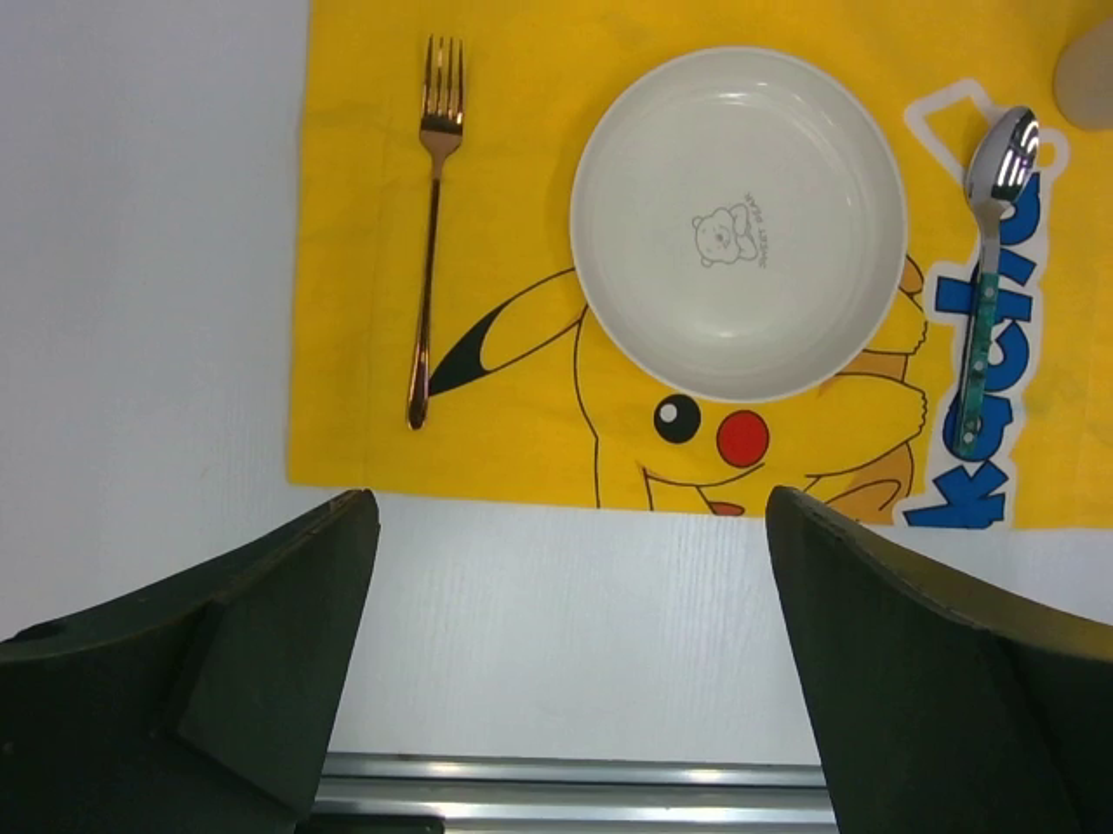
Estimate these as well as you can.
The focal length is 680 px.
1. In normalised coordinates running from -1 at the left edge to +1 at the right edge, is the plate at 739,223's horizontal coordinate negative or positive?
Positive
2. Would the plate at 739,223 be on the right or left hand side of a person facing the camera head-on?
Left
